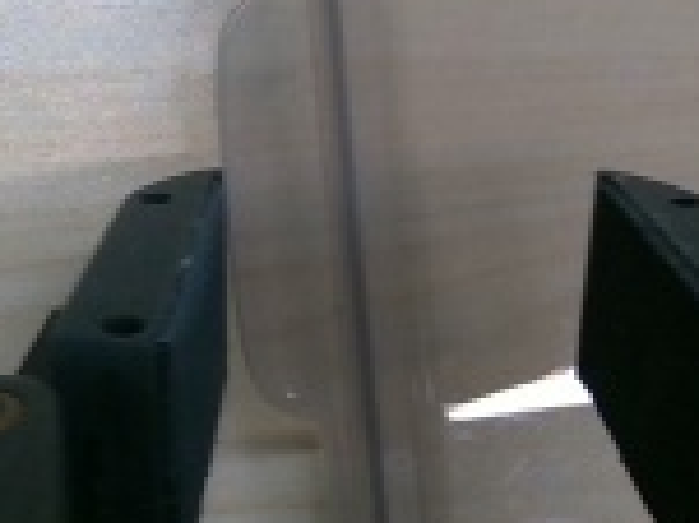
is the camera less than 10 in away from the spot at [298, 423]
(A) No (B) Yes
B
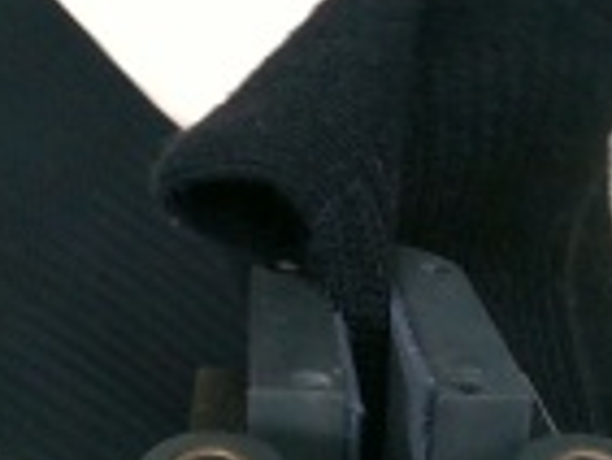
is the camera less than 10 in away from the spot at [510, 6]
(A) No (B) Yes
B
